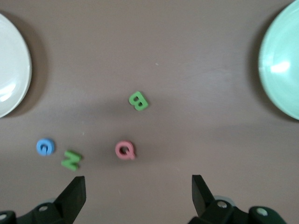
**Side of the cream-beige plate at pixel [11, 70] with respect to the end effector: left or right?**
left

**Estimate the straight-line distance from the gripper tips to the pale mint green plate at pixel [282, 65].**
286 mm

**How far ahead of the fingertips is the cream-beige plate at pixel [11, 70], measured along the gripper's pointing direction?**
187 mm

